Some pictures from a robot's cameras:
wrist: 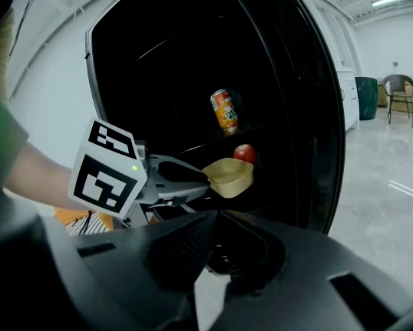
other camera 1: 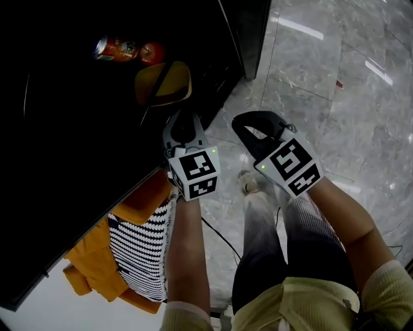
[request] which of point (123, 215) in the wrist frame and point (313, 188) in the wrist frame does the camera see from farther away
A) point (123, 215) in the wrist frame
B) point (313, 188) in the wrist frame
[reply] B
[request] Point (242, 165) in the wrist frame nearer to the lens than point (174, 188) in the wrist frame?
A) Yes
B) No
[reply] B
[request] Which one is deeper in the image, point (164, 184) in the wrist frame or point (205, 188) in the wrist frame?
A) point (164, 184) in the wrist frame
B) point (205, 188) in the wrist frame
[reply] B
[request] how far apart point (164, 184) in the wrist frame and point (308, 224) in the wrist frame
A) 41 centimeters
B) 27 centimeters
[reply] B
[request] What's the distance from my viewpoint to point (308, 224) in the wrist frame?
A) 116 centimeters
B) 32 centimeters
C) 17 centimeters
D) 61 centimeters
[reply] C
